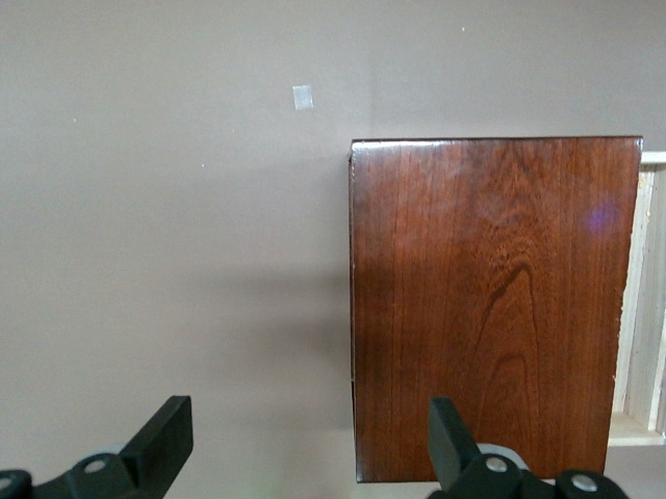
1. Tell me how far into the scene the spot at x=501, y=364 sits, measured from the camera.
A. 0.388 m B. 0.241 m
A. 0.388 m
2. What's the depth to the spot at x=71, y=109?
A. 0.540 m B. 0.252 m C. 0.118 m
A. 0.540 m
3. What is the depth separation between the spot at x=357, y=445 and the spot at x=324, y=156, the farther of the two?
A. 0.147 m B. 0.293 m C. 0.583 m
A. 0.147 m
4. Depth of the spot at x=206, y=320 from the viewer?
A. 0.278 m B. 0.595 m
B. 0.595 m
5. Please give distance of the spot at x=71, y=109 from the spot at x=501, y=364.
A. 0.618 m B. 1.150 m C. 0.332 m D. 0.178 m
A. 0.618 m
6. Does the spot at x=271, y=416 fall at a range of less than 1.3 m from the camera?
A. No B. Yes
B. Yes
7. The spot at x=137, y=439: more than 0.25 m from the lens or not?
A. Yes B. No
B. No
